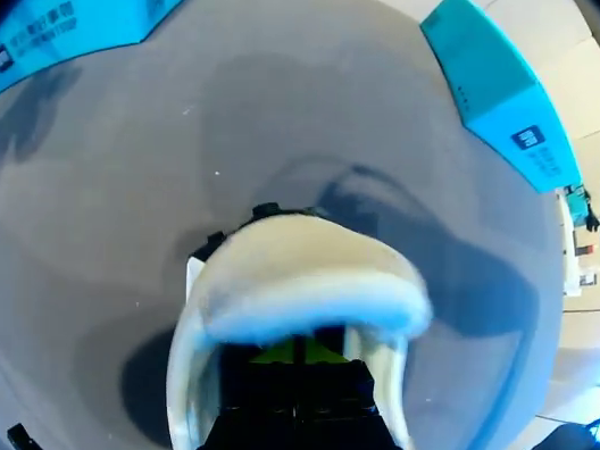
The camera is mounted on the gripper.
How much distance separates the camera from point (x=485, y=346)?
Around 20.0 centimetres

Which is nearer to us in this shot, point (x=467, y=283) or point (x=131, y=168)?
Point (x=131, y=168)

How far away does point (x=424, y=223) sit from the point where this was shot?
Around 19.5 centimetres

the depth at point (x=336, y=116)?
Around 19.0 centimetres

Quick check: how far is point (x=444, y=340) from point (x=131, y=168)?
Around 30.2 centimetres

